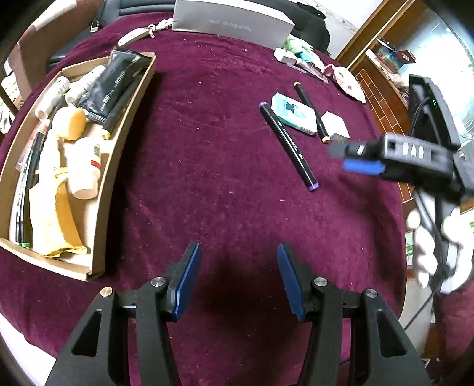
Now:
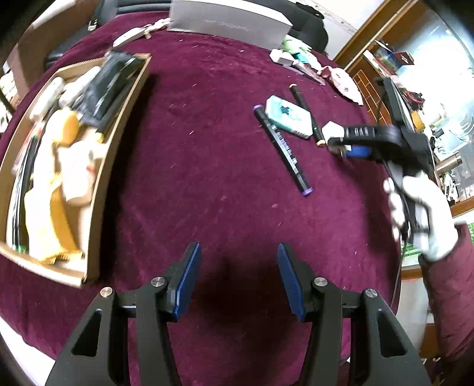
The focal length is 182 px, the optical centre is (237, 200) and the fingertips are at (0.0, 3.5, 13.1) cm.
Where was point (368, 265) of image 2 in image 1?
[374, 262]
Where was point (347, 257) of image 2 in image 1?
[353, 254]
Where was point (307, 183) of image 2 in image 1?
[314, 179]
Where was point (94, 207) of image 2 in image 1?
[100, 201]
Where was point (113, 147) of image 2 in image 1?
[120, 142]
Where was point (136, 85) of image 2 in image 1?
[142, 82]
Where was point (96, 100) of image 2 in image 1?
[102, 97]
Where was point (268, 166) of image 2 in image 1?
[274, 162]
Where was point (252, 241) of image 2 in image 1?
[258, 238]
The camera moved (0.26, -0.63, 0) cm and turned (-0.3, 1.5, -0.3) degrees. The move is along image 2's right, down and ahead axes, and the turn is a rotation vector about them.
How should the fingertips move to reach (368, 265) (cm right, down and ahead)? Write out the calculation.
In image 1: (374, 262)
Lens distortion: too large to triangulate
Estimated depth ≈ 23.6 cm
Right of the camera ≈ 22.3 cm
Down from the camera ≈ 11.0 cm
Offset = (right, down, depth) − fingertips = (22.3, 11.0, 23.6) − (0.0, 3.5, 13.1) = (22.3, 7.5, 10.5) cm
Is that point where the fingertips would close? no
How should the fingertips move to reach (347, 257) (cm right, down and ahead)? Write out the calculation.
In image 1: (353, 254)
Lens distortion: too large to triangulate
Estimated depth ≈ 22.4 cm
Right of the camera ≈ 16.2 cm
Down from the camera ≈ 8.4 cm
Offset = (right, down, depth) − fingertips = (16.2, 8.4, 22.4) − (0.0, 3.5, 13.1) = (16.2, 4.9, 9.3) cm
Is that point where the fingertips would close? no
